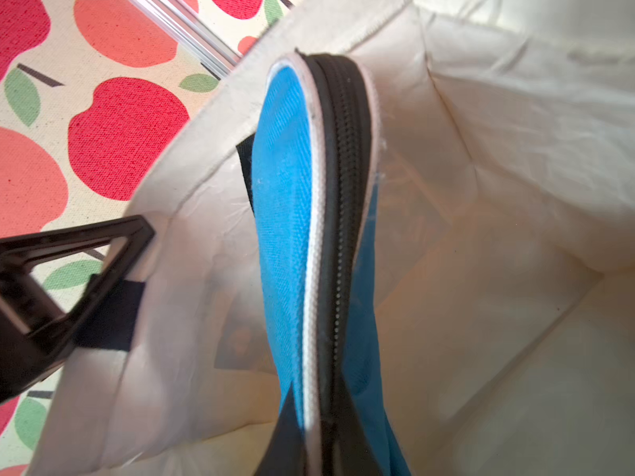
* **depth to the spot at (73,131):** 37 cm.
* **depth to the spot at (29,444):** 34 cm.
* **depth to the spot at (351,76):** 7 cm.
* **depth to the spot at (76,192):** 37 cm.
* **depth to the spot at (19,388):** 12 cm.
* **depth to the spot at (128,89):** 41 cm.
